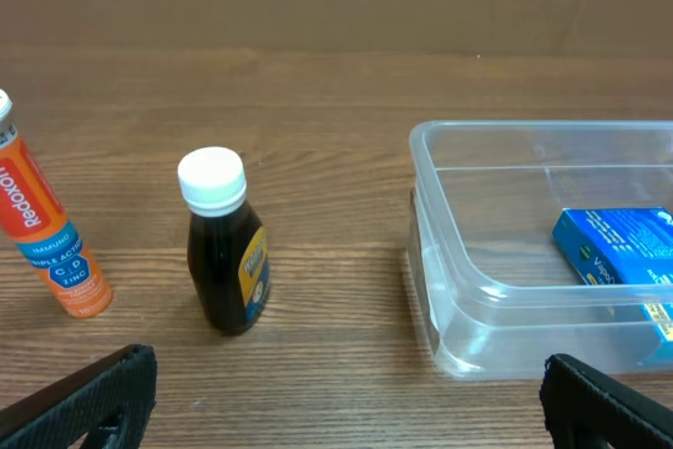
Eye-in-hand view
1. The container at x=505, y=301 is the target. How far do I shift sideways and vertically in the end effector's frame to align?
right 7 centimeters, down 3 centimeters
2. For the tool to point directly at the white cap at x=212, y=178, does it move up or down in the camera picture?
up
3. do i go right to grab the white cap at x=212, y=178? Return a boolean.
false
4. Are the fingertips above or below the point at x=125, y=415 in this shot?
above
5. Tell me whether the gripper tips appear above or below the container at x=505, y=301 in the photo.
below
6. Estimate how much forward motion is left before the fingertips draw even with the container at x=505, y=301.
6 centimeters
